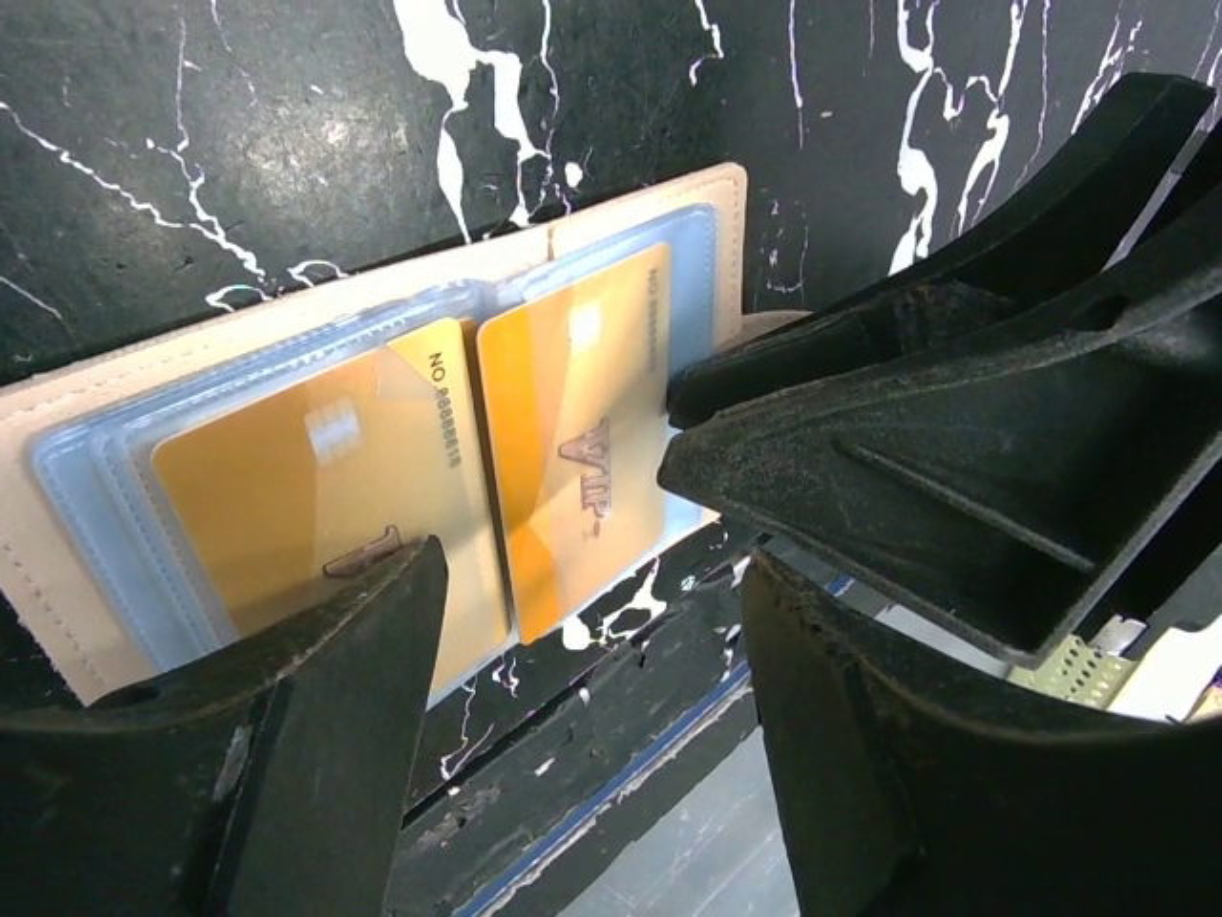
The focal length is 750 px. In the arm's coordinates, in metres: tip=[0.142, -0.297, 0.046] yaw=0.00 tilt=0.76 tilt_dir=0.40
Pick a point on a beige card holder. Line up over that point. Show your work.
Beige card holder: at (48, 587)
Where the gripper would land: (526, 509)
Error right in the image ≈ -0.082 m
Error up in the image ≈ 0.023 m (measured parallel to the ground, though from here the point appears below the landing spot)
Image right, in the arm's axes = (cos(yaw), sin(yaw)) = (cos(0.00), sin(0.00)) = (1.000, 0.000)
Image up, in the arm's axes = (-sin(yaw), cos(yaw)) = (0.000, 1.000)
Move = error right · image right + error up · image up = -0.082 · (1.000, 0.000) + 0.023 · (0.000, 1.000) = (-0.082, 0.023) m
Target = tip + move = (0.142, -0.297) + (-0.082, 0.023) = (0.060, -0.274) m
Distance to move = √((-0.082)² + 0.023²) = 0.085 m
Lined up already (within 0.02 m)? 0.085 ≥ 0.02, so no
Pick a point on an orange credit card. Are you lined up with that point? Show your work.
Orange credit card: at (575, 371)
Where the gripper would land: (526, 509)
Error right in the image ≈ 0.015 m
Error up in the image ≈ 0.028 m
Image right, in the arm's axes = (cos(yaw), sin(yaw)) = (cos(0.00), sin(0.00)) = (1.000, 0.000)
Image up, in the arm's axes = (-sin(yaw), cos(yaw)) = (0.000, 1.000)
Move = error right · image right + error up · image up = 0.015 · (1.000, 0.000) + 0.028 · (0.000, 1.000) = (0.015, 0.028) m
Target = tip + move = (0.142, -0.297) + (0.015, 0.028) = (0.157, -0.269) m
Distance to move = √(0.015² + 0.028²) = 0.032 m
Lined up (within 0.02 m)? 0.032 ≥ 0.02, so no
